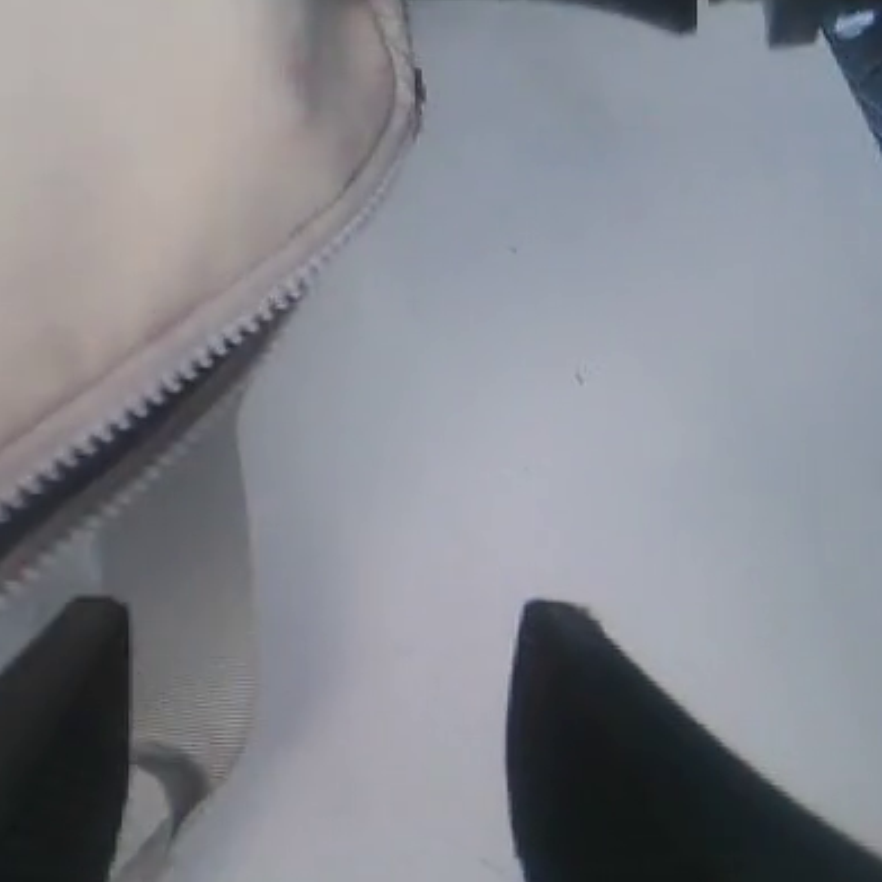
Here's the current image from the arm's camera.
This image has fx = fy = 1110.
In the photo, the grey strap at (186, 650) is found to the left of the gripper.
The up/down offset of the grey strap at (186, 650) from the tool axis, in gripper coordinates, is 0.104 metres down.
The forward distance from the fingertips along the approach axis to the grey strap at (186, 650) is 0.153 metres.
